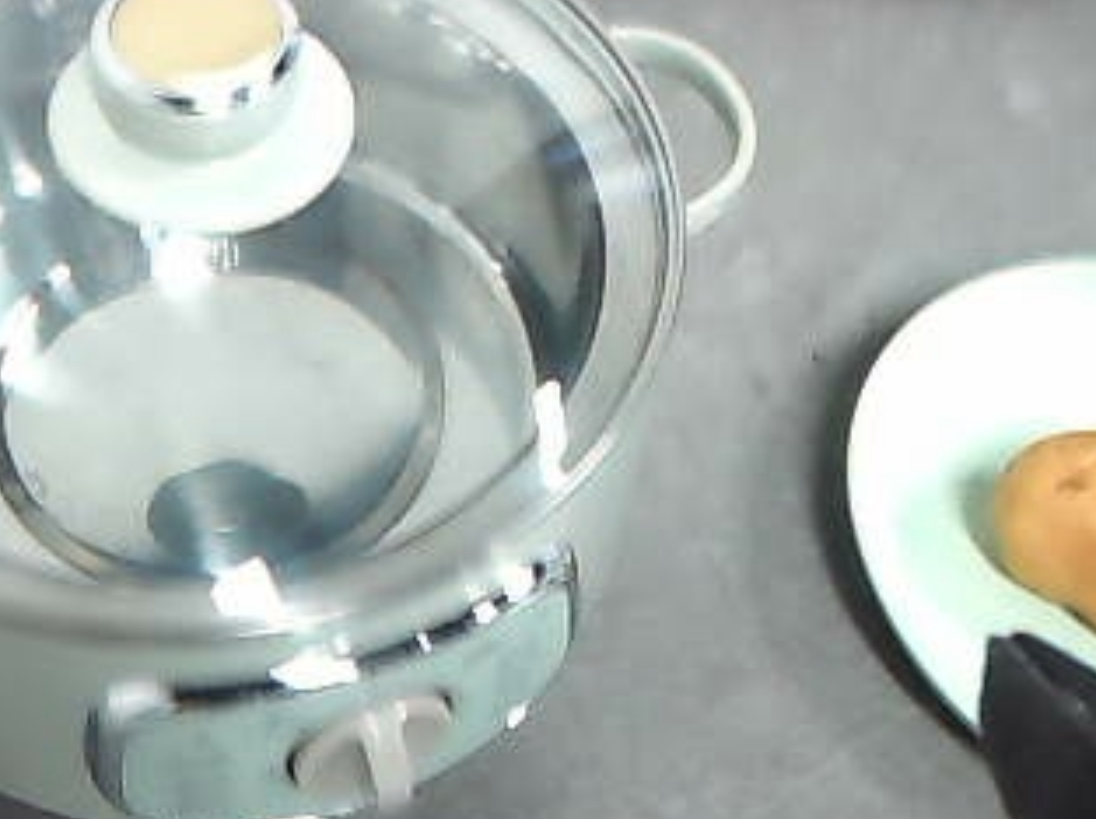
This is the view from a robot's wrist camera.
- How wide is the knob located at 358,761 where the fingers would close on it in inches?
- Approx. 1.4 inches.
